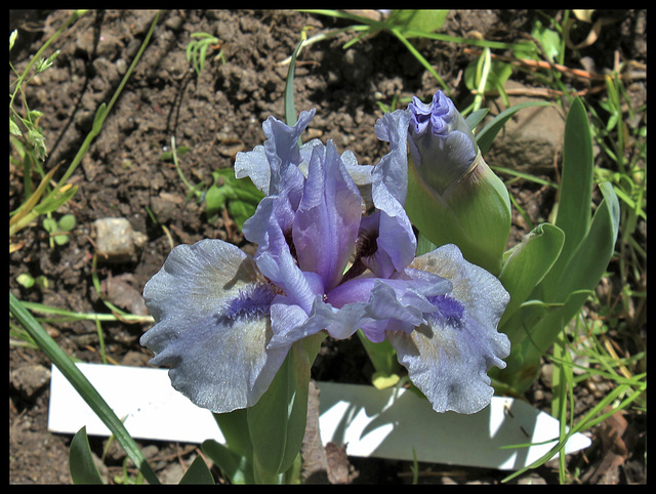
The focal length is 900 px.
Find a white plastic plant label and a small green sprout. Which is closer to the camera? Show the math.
White plastic plant label: at (335, 421), depth ≈ 22.8 cm
Small green sprout: at (202, 49), depth ≈ 25.5 cm
Comparison: 22.8 < 25.5
Closer to the camera: white plastic plant label
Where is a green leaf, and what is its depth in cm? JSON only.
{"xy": [573, 193], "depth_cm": 20.1}
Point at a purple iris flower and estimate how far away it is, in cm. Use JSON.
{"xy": [325, 280], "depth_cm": 17.3}
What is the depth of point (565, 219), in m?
0.20
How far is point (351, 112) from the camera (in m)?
0.26
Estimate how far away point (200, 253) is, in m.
0.17
